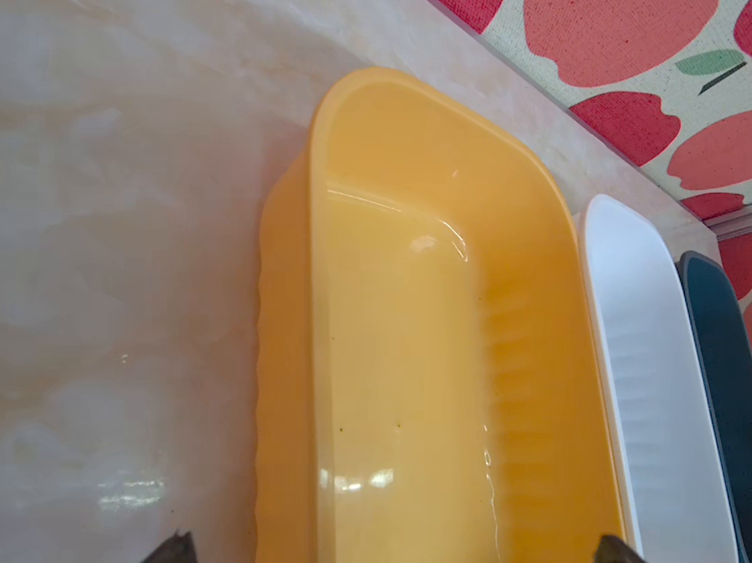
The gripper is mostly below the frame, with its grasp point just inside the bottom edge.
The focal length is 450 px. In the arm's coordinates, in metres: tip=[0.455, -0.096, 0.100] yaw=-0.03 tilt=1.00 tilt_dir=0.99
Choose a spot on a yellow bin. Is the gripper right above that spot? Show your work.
Yellow bin: pixel (435, 485)
Going straight down, the gripper lands at: (325, 545)
Gap right in the picture: about 0.100 m
Gap up in the picture: about 0.009 m
Picture right, in the arm's axes = (cos(yaw), sin(yaw)) = (cos(-0.03), sin(-0.03)) = (1.000, -0.030)
Picture up, in the arm's axes = (-sin(yaw), cos(yaw)) = (0.030, 1.000)
Move = gap right * picture right + gap up * picture up = 0.100 * (1.000, -0.030) + 0.009 * (0.030, 1.000) = (0.100, 0.006) m
New position = tip + move = (0.455, -0.096) + (0.100, 0.006) = (0.555, -0.090) m
Distance to move = sqrt(0.100^2 + 0.006^2) = 0.100 m
Lined up (within 0.02 m)? 0.100 >= 0.02, so no
